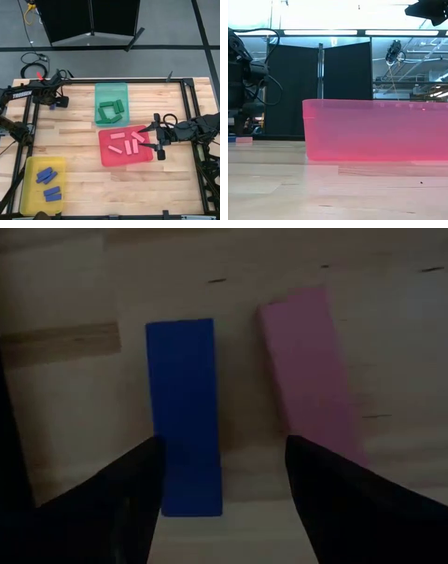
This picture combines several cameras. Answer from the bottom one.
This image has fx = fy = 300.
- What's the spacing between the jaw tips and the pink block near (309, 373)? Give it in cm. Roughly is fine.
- 4 cm
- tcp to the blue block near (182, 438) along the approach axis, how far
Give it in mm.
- 6 mm
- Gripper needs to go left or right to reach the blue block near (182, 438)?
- left
